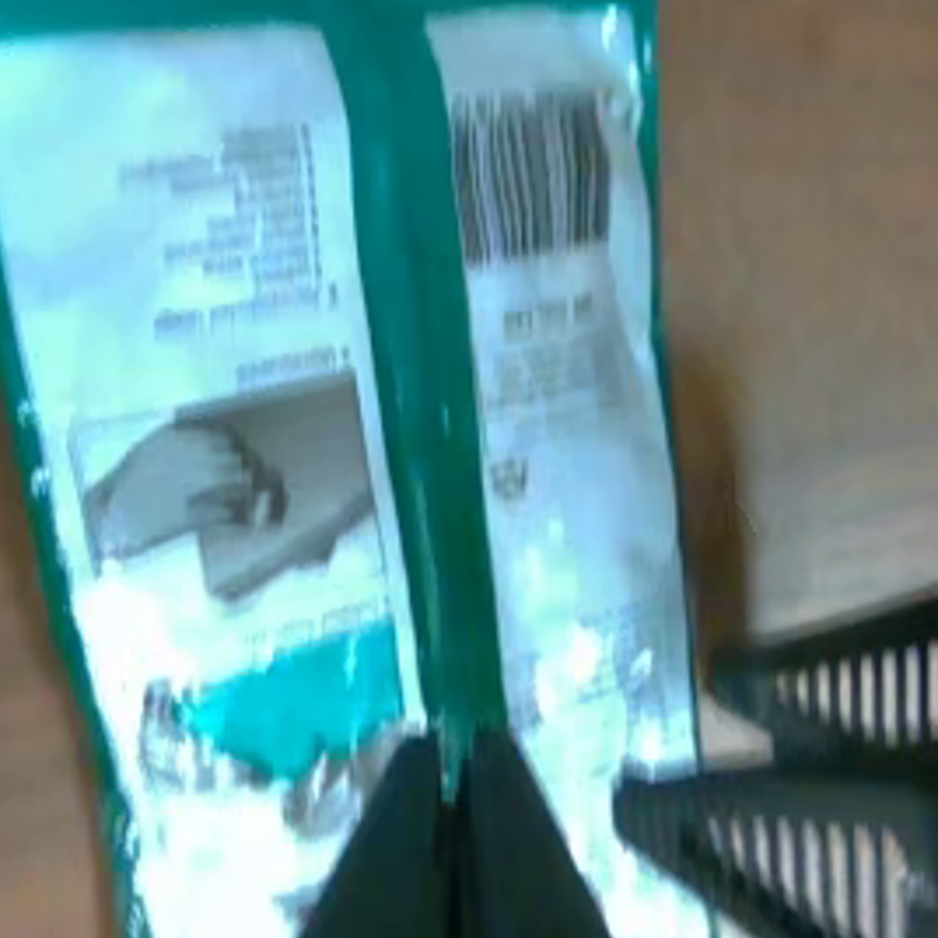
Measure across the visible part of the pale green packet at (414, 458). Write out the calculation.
Physical span ≈ 13.1 cm
Opposite edges: (25, 480), (668, 444)
Span in pixels = √((668 - 25)² + (480 - 444)²) = 644 px
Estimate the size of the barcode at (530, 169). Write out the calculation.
Physical span ≈ 3.1 cm
Opposite edges: (521, 97), (542, 253)
Span in pixels = √((542 - 521)² + (253 - 97)²) = 157 px
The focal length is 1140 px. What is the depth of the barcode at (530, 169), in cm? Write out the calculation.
Distance = focal length · physical span / span in pixels = 1140 · 3.1 / 157 = 22.5 cm
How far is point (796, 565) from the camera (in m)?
0.285
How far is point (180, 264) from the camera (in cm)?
19.4
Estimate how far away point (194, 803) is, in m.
0.206
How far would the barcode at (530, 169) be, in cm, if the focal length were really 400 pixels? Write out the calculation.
Distance = focal length · physical span / span in pixels = 400 · 3.1 / 157 = 7.9 cm
